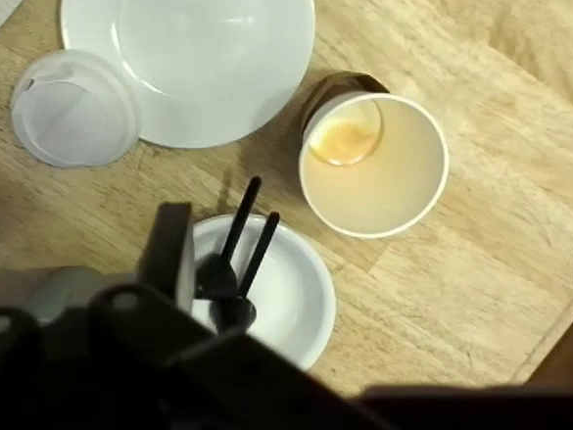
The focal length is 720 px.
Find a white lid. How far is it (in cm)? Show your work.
Position in the image: (72, 104)
Edge pixels: (11, 108), (138, 108)
Span in the image = 138 - 11 = 127 px
Real span ≈ 8.5 cm
Distance from the camera = focal length * real span / span in the image = 720 * 8.5 / 127 = 48.2 cm
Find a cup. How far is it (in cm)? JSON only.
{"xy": [372, 163], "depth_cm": 51.0}
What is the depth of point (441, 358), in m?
0.568
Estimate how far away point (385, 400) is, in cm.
9.5
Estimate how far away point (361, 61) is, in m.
0.512
